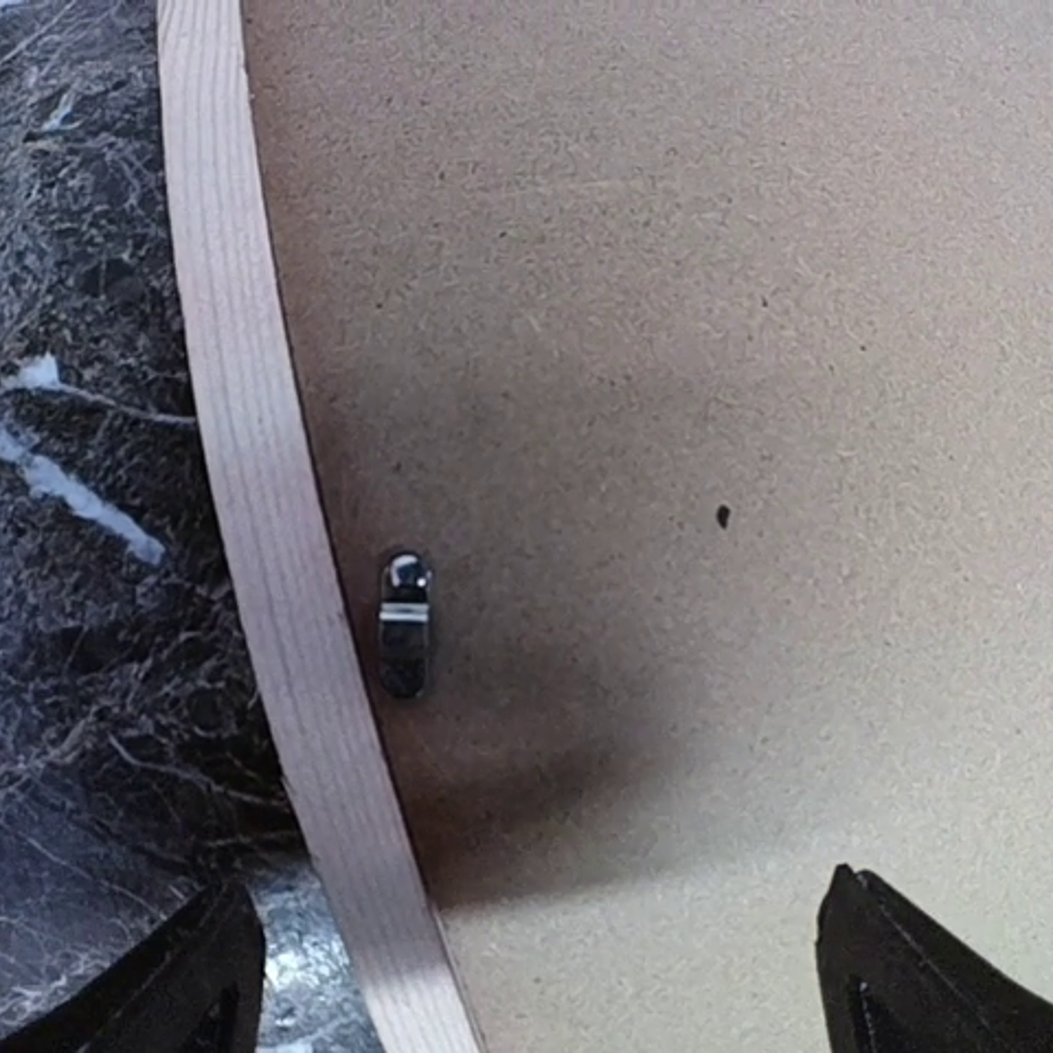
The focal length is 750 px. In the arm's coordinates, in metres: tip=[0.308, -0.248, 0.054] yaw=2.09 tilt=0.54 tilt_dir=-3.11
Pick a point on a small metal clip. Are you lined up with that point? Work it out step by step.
Small metal clip: pixel (404, 586)
Going straight down, the gripper lands at: (496, 856)
Offset right in the picture: about -0.014 m
Offset up in the picture: about 0.047 m
Picture right, in the arm's axes = (cos(yaw), sin(yaw)) = (cos(2.09), sin(2.09)) = (-0.496, 0.868)
Picture up, in the arm's axes = (-sin(yaw), cos(yaw)) = (-0.868, -0.496)
Move = offset right * picture right + offset up * picture up = -0.014 * (-0.496, 0.868) + 0.047 * (-0.868, -0.496) = (-0.034, -0.035) m
Target = tip + move = (0.308, -0.248) + (-0.034, -0.035) = (0.274, -0.283) m
Distance to move = sqrt((-0.034)^2 + (-0.035)^2) = 0.049 m
Lined up (within 0.02 m)? 0.049 >= 0.02, so no
